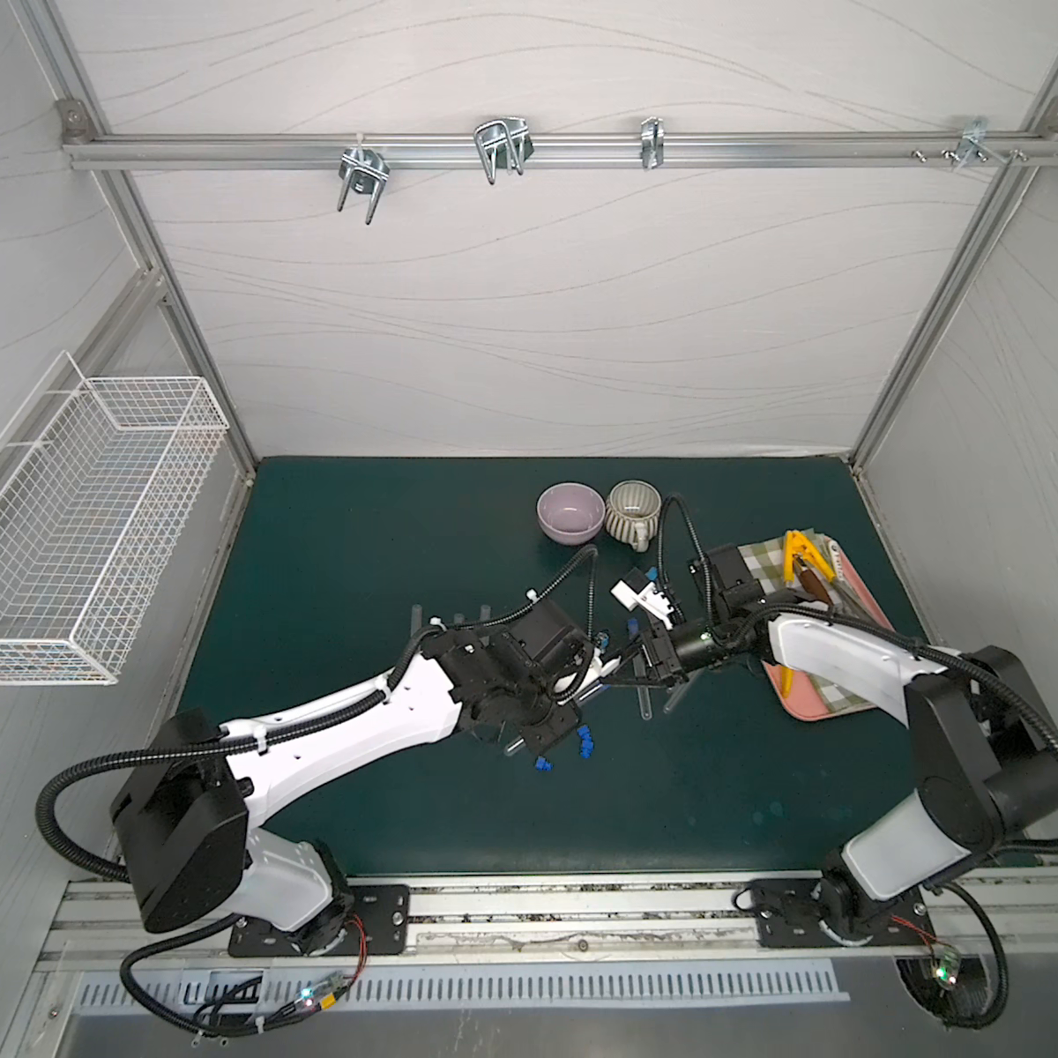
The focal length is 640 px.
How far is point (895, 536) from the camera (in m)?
1.18
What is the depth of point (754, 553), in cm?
108.3
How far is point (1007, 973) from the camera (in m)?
0.70
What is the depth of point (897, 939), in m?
0.74
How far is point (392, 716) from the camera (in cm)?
50.4
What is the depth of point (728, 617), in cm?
72.1
